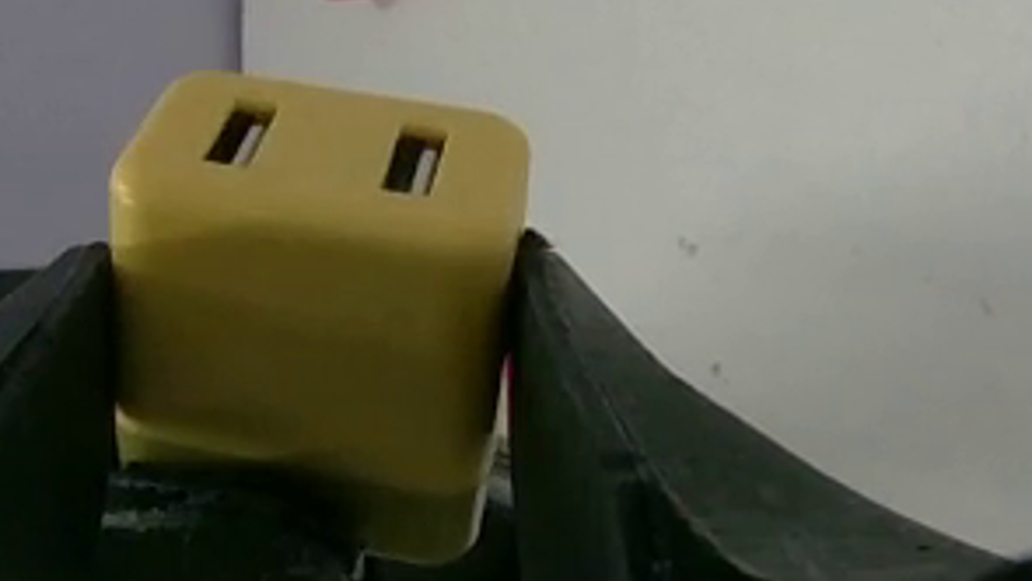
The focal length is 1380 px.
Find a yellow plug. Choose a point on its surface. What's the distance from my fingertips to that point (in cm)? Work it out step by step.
Where the fingertips would meet: pixel (310, 289), depth ~ 14.9 cm
Yellow plug: pixel (313, 239), depth ~ 12.9 cm
Forward = object depth - fingertip depth = 12.9 - 14.9 = -2.0 cm
Right of the fingertips ~ 0.1 cm
Down from the fingertips ~ -0.7 cm
Distance = sqrt(forward**2 + right**2 + down**2) = sqrt((-2.0)**2 + 0.1**2 + (-0.7)**2) = 2.1 cm
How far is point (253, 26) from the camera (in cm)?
78.4
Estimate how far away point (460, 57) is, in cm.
57.6
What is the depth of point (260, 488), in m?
0.15
